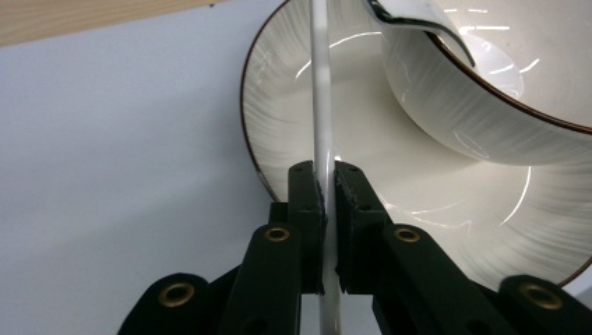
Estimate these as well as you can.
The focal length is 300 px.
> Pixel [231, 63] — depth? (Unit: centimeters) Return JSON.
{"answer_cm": 17.7}
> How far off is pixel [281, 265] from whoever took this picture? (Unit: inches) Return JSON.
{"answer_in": 2.4}
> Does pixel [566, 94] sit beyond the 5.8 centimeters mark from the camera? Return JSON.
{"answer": true}
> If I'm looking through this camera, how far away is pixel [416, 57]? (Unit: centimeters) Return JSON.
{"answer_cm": 10.6}
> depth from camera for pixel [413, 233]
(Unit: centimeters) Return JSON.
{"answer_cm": 7.2}
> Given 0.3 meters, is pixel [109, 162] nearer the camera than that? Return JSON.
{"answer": true}
